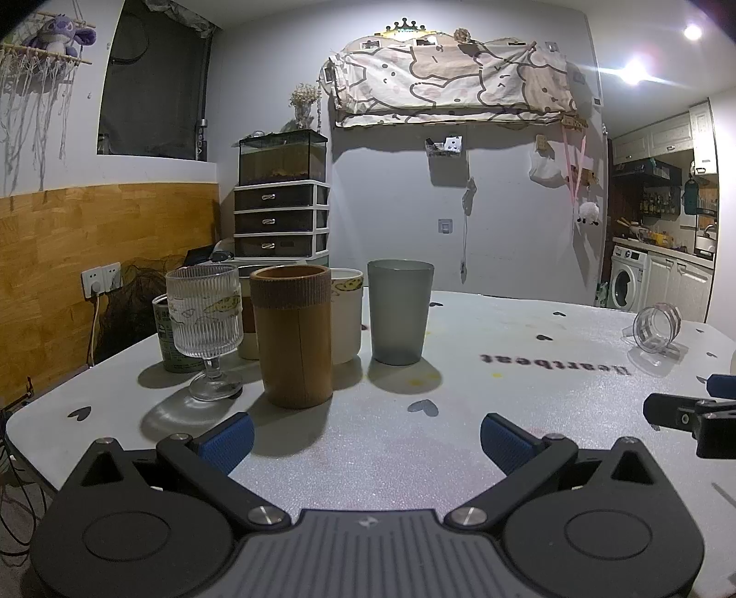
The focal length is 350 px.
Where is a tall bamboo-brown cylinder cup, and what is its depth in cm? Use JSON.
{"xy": [290, 297], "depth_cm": 26.4}
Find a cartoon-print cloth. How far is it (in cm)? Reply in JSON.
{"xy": [504, 83], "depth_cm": 95.1}
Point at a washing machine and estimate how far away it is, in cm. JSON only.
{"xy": [629, 271], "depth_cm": 226.9}
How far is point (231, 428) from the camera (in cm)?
11.3
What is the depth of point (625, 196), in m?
2.514
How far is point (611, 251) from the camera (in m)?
2.669
